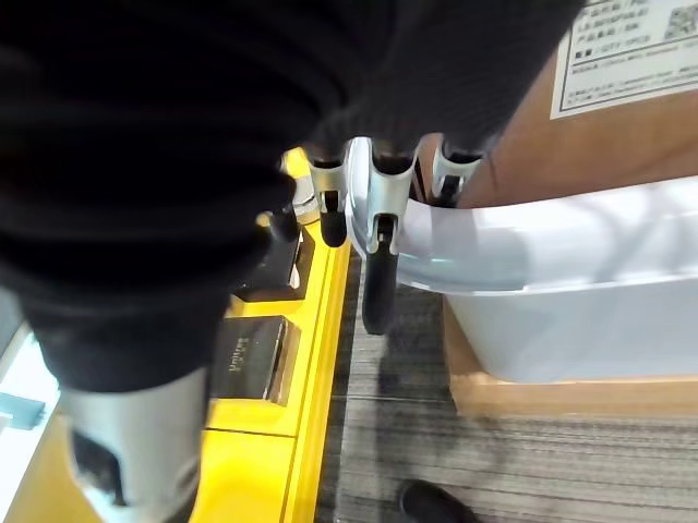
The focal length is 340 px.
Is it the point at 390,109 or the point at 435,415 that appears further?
the point at 435,415

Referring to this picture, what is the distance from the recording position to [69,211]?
0.046 meters

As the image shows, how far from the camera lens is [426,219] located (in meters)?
0.144

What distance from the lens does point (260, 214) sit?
2.44 inches

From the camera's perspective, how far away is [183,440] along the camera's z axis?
71 millimetres

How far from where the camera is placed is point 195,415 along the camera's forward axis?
7.2 cm

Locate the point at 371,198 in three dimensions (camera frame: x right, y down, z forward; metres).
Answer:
(0.013, -0.028, 0.120)

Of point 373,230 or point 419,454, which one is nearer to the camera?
point 373,230

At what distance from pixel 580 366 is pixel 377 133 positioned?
311 mm

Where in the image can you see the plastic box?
[546, 262]

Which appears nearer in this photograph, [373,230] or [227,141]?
[227,141]

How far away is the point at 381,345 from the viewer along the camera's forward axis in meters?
0.612

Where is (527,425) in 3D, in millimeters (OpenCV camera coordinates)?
(274, 207, 487)

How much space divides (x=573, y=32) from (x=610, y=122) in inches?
2.34

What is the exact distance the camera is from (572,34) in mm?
149

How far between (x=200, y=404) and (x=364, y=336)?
572 mm

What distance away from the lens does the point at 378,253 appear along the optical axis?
0.412 ft

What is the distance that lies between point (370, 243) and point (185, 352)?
81 millimetres
